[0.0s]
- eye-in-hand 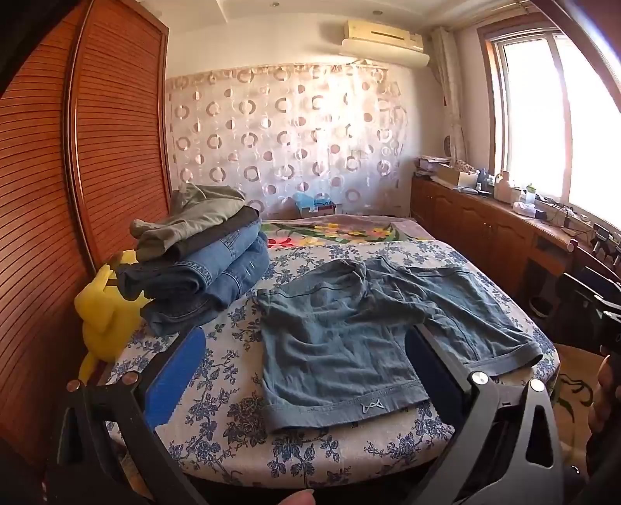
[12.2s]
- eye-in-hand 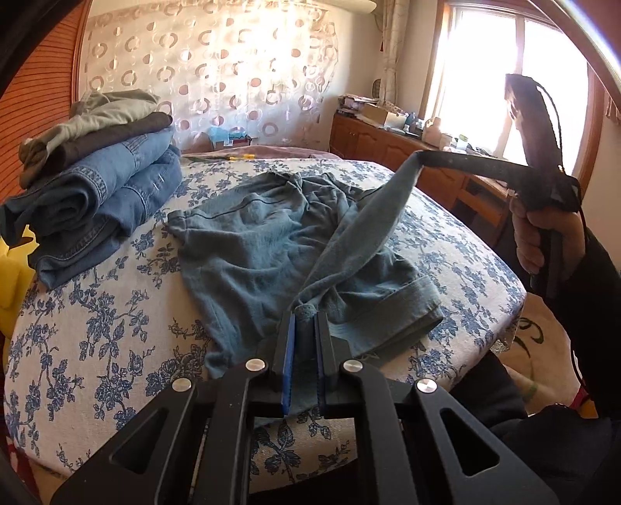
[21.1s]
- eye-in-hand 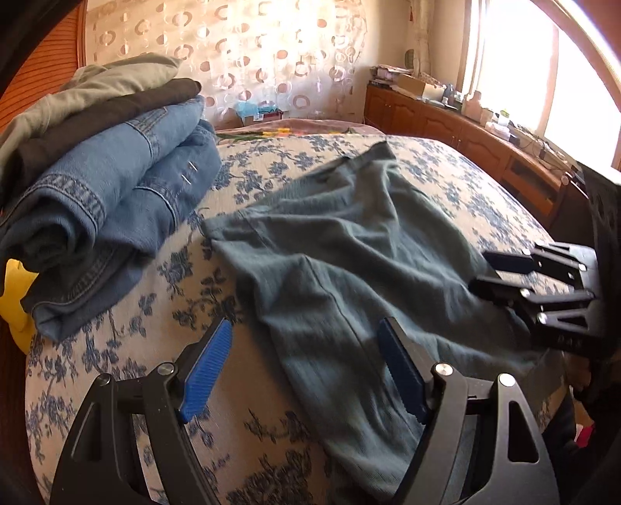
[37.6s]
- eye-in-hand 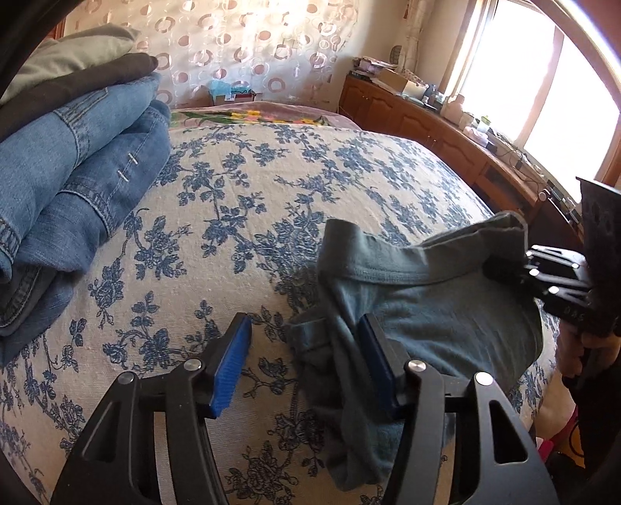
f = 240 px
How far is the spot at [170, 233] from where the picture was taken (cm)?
15.2 cm
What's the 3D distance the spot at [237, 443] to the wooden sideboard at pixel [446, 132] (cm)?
160.9 cm
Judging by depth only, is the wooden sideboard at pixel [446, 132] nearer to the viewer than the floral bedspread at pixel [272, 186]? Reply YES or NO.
NO
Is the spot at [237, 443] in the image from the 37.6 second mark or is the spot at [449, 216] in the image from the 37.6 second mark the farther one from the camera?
the spot at [449, 216] in the image from the 37.6 second mark
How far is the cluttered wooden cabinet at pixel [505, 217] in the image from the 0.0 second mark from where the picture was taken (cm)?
109.3 cm
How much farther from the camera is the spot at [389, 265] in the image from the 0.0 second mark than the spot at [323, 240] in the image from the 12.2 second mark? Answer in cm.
20.3 cm
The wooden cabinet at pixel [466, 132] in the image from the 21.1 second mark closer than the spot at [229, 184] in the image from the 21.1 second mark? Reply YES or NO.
NO
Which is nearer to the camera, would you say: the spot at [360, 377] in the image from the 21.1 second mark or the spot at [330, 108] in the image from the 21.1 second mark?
the spot at [360, 377] in the image from the 21.1 second mark
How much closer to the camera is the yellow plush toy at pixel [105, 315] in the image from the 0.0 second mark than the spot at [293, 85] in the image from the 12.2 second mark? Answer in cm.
127.6 cm
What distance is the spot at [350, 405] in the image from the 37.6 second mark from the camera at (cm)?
9.5 cm
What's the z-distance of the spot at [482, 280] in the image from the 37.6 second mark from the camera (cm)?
15.9 cm
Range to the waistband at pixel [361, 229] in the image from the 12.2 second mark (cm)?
18.7 cm
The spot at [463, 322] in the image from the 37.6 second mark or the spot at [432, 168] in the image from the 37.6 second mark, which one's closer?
the spot at [463, 322] in the image from the 37.6 second mark
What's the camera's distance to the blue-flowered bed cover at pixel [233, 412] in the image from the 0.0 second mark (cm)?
20.7 cm
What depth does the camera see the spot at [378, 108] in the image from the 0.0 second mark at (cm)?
184.6 cm
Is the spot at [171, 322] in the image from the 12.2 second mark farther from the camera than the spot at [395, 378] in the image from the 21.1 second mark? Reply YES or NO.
YES
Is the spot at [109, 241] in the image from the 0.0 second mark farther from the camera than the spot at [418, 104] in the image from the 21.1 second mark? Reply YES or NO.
NO
